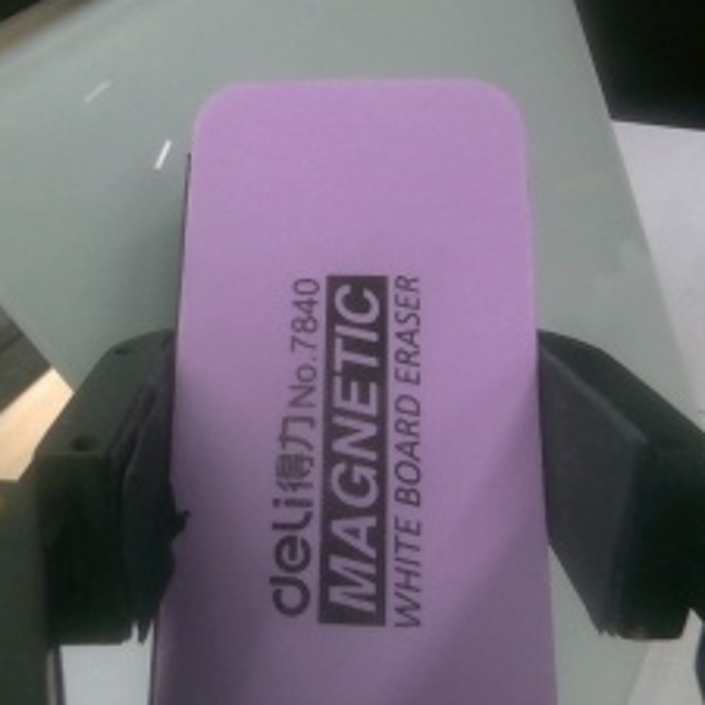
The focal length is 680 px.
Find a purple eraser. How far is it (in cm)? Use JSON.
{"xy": [358, 603], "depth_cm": 7.5}
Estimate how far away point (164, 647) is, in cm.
7.6
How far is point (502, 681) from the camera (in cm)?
7.4
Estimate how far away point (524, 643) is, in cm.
7.5
